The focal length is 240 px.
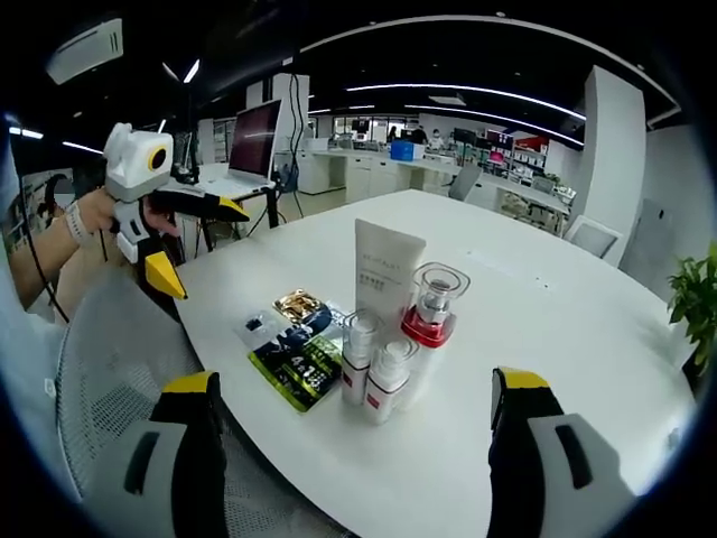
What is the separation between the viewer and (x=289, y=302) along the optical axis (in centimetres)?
37.7

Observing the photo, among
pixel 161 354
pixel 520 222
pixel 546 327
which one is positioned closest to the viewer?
pixel 161 354

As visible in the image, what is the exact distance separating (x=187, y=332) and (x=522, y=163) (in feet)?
20.465

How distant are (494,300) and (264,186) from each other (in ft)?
1.949

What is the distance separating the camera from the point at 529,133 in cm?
386.8

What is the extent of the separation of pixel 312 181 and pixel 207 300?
133.48 inches

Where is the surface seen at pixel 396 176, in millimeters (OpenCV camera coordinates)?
(458, -1059, 2540)

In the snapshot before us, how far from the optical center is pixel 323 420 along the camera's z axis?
0.689 feet

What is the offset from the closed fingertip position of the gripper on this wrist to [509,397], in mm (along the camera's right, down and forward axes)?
(49, -5, -59)

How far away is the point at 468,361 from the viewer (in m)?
0.277

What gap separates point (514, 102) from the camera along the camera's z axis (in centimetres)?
317.6

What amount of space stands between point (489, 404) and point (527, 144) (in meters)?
6.304

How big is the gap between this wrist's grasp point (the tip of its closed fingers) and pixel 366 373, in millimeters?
69

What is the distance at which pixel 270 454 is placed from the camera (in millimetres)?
169

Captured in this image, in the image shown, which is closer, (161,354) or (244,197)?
(161,354)

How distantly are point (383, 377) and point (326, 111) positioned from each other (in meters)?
6.204

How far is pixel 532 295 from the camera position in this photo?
16.01 inches

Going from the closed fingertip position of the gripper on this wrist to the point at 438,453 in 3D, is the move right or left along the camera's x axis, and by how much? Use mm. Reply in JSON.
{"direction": "right", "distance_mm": 72}

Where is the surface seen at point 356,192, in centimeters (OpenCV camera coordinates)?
(1.1, -101.8, 302.3)

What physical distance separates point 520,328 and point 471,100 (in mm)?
5927

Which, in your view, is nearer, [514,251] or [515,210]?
[514,251]

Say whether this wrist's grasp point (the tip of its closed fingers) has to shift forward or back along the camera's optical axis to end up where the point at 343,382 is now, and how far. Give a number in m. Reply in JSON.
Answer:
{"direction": "forward", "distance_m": 0.090}

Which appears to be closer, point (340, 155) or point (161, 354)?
point (161, 354)

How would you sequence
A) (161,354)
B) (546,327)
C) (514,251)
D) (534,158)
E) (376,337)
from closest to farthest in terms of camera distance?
(376,337)
(161,354)
(546,327)
(514,251)
(534,158)

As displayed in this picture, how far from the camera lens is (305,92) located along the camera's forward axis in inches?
134.02

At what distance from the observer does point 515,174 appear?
3.861m

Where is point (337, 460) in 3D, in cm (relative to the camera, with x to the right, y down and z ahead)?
(-1.7, 18.3, 17.2)
